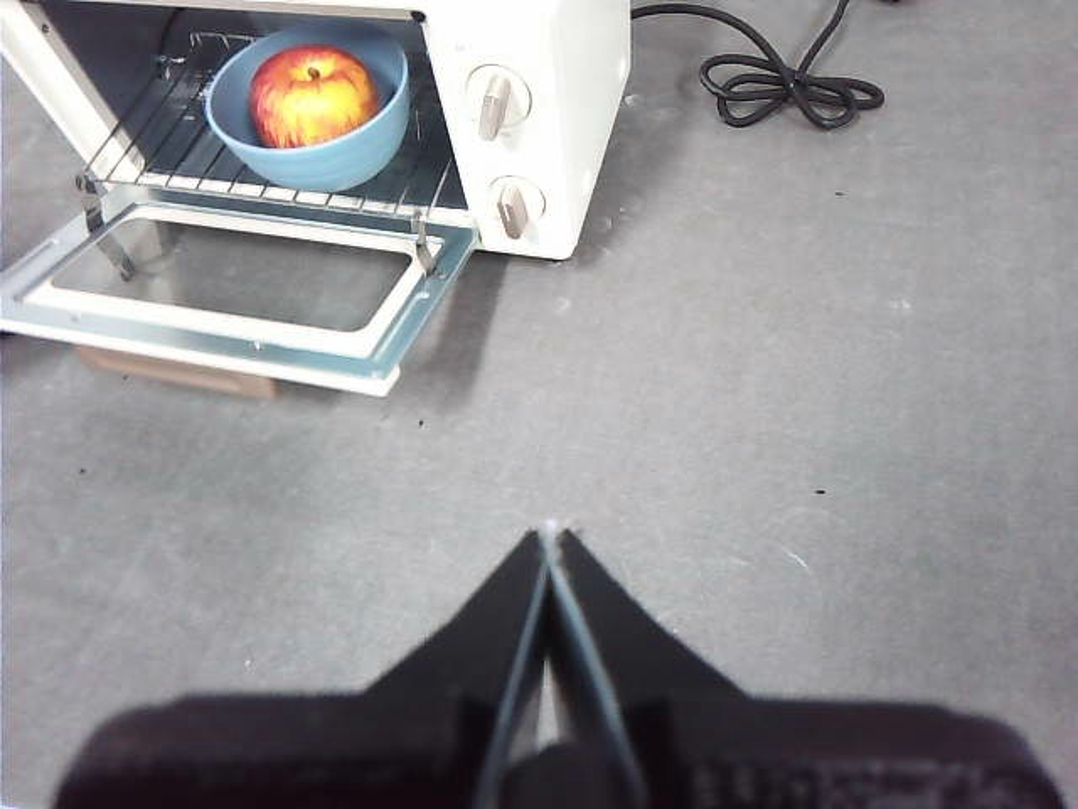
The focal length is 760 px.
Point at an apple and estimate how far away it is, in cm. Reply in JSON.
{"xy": [312, 91], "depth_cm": 42.5}
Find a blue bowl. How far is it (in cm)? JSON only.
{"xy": [346, 160], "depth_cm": 42.4}
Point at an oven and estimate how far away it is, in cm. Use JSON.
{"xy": [196, 262], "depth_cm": 58.1}
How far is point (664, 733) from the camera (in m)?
0.059
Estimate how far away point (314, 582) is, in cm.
43.7
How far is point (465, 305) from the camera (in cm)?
53.5
